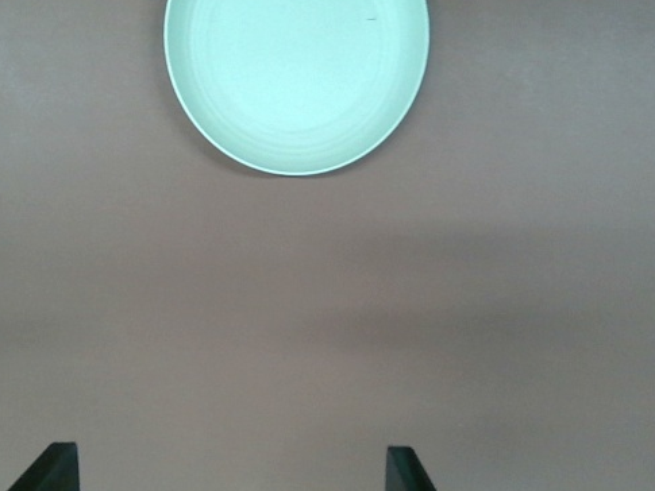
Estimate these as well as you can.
### displacement to the mint green plate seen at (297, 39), fingertip origin, gripper axes
(in cm)
right by 3.7 centimetres, up by 22.6 centimetres, forward by 32.6 centimetres

